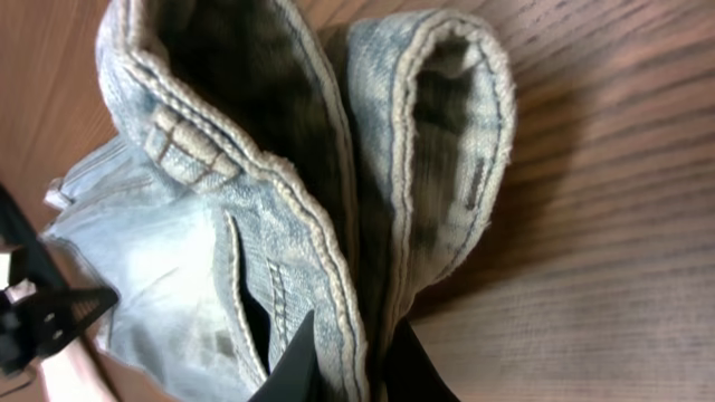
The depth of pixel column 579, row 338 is 15.6 centimetres.
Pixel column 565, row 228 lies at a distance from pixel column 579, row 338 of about 5.2 centimetres.
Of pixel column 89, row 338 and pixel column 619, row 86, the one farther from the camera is pixel column 89, row 338.
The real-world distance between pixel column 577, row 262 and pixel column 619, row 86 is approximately 6.9 centimetres.
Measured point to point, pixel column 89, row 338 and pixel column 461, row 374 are 64.5 centimetres apart.
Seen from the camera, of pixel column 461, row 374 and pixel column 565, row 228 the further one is pixel column 461, row 374.
